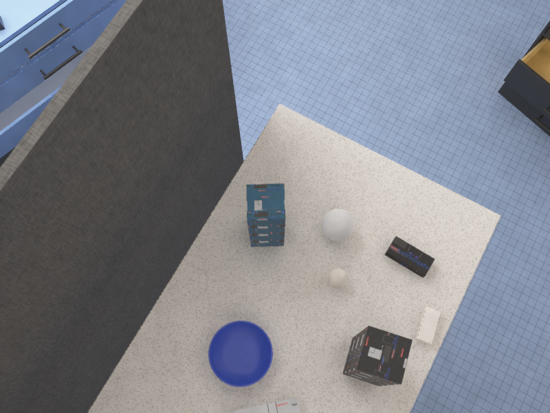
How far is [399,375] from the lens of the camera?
0.942 metres

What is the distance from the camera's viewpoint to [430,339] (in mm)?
1153

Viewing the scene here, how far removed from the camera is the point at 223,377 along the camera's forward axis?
1.127 metres

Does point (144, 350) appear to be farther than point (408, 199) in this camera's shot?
No

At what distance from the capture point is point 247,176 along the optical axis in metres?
1.277

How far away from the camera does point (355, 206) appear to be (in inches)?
49.46

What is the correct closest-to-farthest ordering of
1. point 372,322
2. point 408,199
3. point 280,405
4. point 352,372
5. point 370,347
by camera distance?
point 370,347 < point 352,372 < point 280,405 < point 372,322 < point 408,199

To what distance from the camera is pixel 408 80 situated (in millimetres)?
2313

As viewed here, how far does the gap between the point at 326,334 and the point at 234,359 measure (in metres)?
0.189

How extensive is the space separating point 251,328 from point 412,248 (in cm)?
36.5

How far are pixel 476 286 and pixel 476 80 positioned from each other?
81.7 cm

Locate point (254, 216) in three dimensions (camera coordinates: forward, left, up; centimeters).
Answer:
(104.3, 3.7, -1.8)

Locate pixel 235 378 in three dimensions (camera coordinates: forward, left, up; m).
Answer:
(1.135, 0.076, -0.332)

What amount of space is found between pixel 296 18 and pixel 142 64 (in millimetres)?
1589

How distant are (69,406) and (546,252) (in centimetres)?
165.1

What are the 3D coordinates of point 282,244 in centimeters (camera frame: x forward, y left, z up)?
(121.1, -1.5, -7.7)

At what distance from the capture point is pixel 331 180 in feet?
4.180

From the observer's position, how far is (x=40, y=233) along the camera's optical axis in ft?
2.961

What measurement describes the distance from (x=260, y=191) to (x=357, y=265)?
29.3 centimetres

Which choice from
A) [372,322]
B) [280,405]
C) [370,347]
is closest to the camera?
[370,347]

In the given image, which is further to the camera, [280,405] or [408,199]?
[408,199]

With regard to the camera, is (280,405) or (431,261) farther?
(431,261)

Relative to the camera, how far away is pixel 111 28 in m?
0.827
